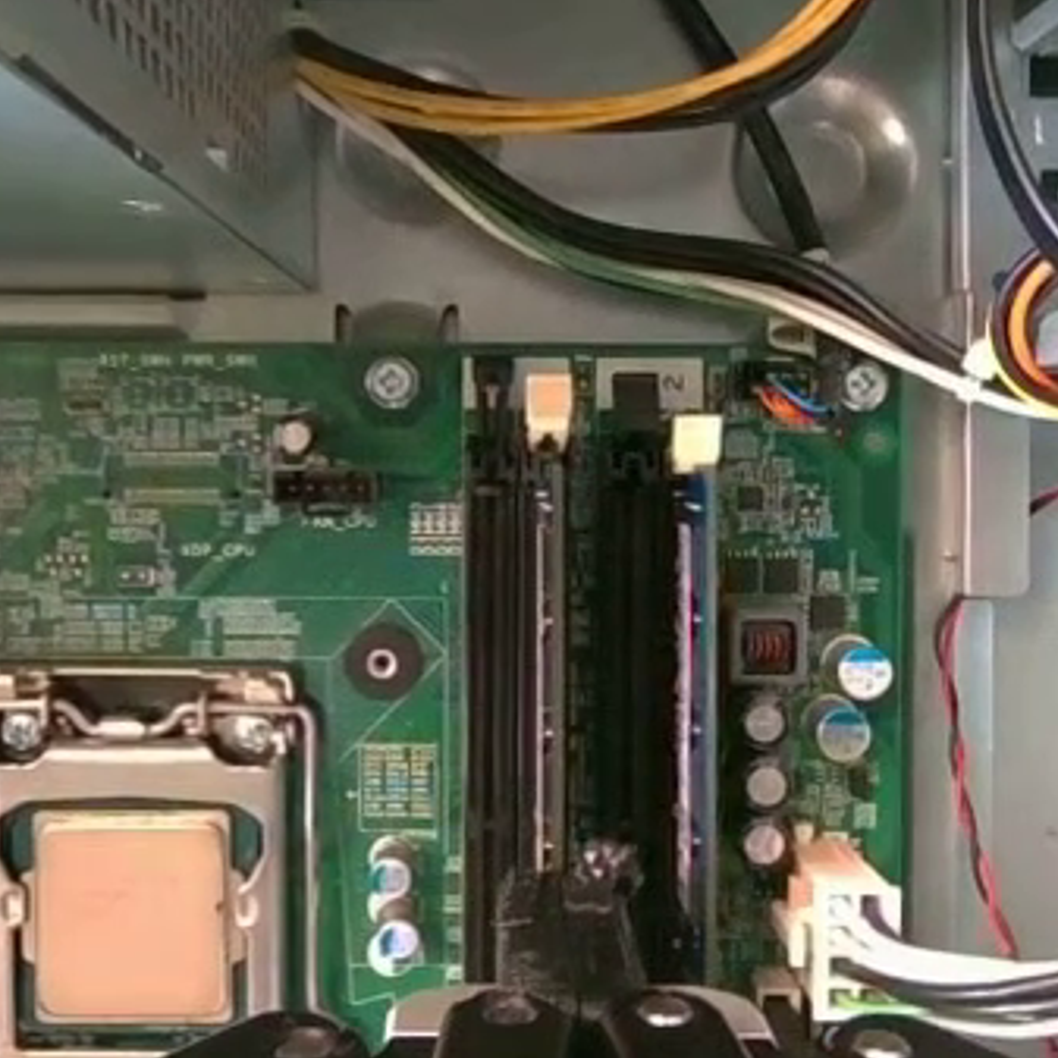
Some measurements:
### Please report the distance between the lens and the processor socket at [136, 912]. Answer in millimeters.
Maybe 186 millimeters.

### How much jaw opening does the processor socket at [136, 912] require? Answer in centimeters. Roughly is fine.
Something like 3 centimeters.

